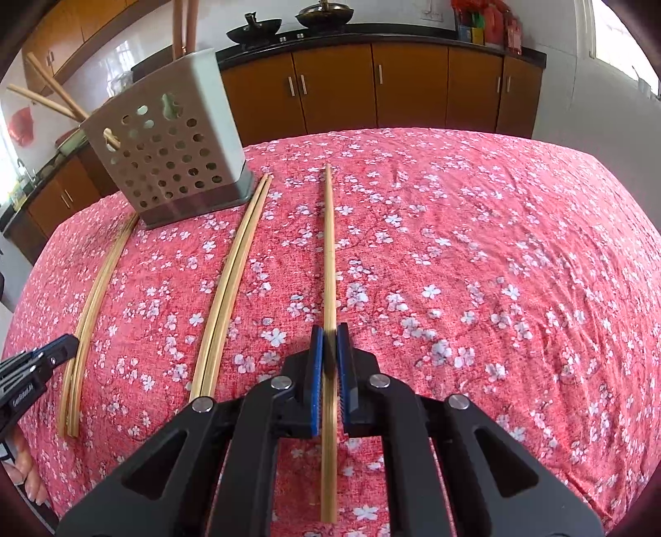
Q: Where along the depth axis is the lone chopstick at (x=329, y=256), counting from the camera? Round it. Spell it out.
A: Six inches.
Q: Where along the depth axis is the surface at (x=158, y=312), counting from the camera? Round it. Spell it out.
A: Six inches.
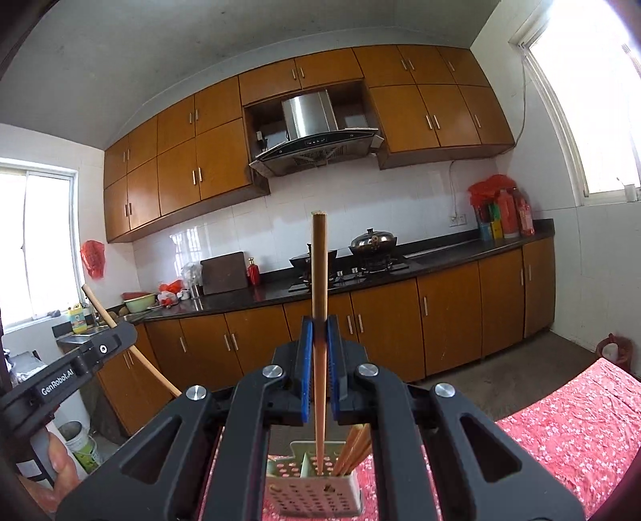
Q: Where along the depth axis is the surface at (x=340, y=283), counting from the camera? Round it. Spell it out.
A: Fifty-four inches.
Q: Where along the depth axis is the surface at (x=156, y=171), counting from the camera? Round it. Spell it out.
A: Sixty-three inches.
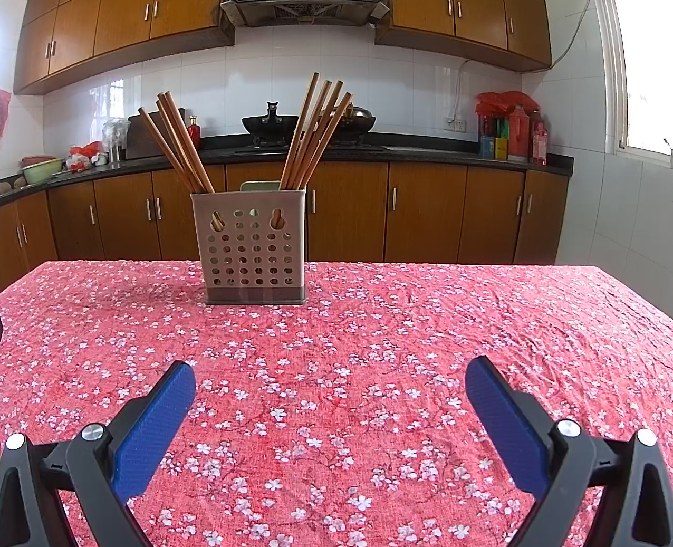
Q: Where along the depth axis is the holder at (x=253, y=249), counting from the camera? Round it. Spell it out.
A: Fifteen inches.
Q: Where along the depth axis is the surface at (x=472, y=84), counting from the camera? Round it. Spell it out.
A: Seventy-two inches.
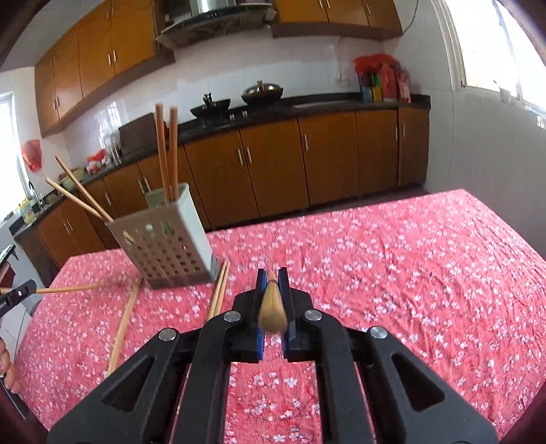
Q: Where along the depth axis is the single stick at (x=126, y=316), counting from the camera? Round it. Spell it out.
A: Ten inches.
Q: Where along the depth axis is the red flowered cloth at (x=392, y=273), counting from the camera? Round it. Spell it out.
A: Ten inches.
